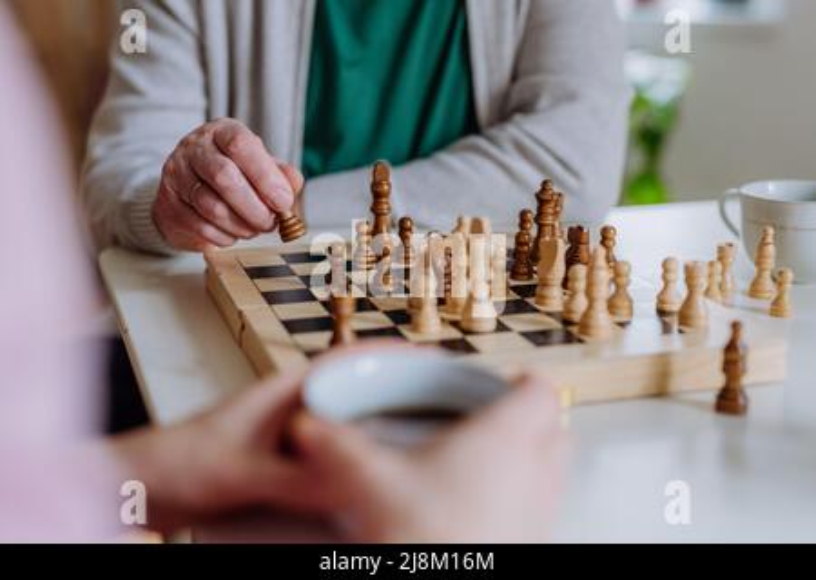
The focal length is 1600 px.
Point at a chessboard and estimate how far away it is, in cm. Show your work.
Position in the image: (517, 343)
Endpoints: (213, 299), (784, 365)
Span in pixels = sqrt((784 - 213)^2 + (365 - 299)^2) = 575 px
True span ≈ 37.1 cm
Depth = focal length * true span / span in pixels = 1600 * 37.1 / 575 = 103.2 cm
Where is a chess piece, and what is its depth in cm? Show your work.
Position in the image: (479, 294)
Endpoints: (477, 238), (479, 332)
Span in pixels = sqrt((479 - 477)^2 + (332 - 238)^2) = 94 px
True span ≈ 6.2 cm
Depth = focal length * true span / span in pixels = 1600 * 6.2 / 94 = 105.5 cm
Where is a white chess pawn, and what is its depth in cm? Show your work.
Position in the image: (695, 298)
Endpoints: (693, 328), (697, 261)
Span in pixels = sqrt((697 - 693)^2 + (328 - 261)^2) = 67 px
True span ≈ 4.4 cm
Depth = focal length * true span / span in pixels = 1600 * 4.4 / 67 = 105.1 cm
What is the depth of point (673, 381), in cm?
100.5
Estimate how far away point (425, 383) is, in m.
0.84
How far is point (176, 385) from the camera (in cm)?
99.7
